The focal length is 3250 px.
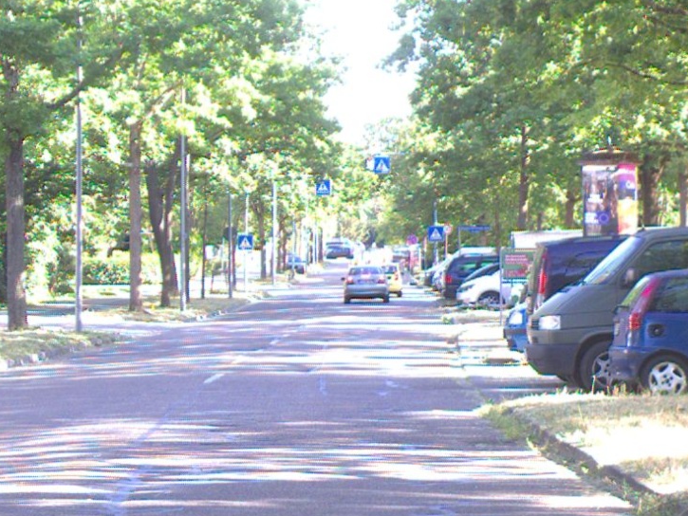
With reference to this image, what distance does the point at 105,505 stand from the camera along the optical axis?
68.1 ft

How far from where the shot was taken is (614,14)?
5941 cm

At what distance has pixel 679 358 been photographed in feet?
112

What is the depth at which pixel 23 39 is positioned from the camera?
60915mm

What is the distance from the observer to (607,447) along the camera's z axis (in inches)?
1023

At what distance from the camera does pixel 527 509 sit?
67.5 ft

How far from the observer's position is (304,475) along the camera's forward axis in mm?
23893

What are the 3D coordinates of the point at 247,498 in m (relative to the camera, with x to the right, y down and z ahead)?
(-0.63, 1.56, 21.17)

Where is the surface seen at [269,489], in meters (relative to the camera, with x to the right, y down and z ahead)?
(-0.51, 1.57, 22.04)

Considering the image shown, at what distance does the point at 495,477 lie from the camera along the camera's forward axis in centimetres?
2402

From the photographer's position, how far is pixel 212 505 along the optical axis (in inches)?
819
